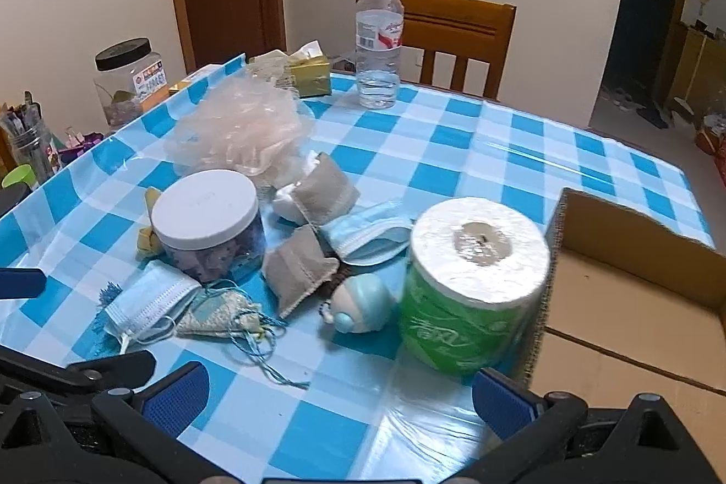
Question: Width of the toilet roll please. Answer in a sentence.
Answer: From the image, the width of the toilet roll is estimated at 0.082 m.

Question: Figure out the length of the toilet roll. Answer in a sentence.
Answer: The physical length of the toilet roll comes to roughly 0.134 m.

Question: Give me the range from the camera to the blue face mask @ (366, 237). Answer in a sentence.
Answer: The blue face mask @ (366, 237) is at a depth of 0.366 m.

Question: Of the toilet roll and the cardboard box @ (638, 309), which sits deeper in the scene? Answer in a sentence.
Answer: Between the toilet roll and the cardboard box @ (638, 309), the greater distance from the camera belongs to the cardboard box.

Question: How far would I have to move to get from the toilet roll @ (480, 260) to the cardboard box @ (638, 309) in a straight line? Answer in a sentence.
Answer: The vector from the toilet roll @ (480, 260) to the cardboard box @ (638, 309) has a length of 0.220 m.

